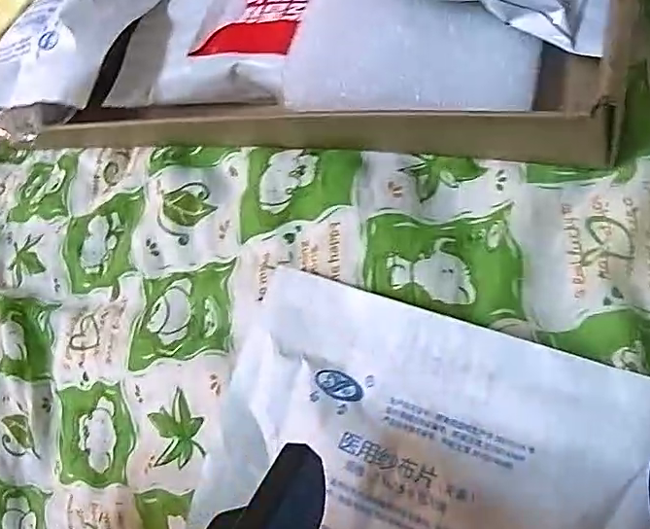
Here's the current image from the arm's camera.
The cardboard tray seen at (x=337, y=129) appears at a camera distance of 16.5 centimetres.
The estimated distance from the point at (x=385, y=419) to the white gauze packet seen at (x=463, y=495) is 2.7 centimetres.
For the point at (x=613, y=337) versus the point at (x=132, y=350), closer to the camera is the point at (x=613, y=337).
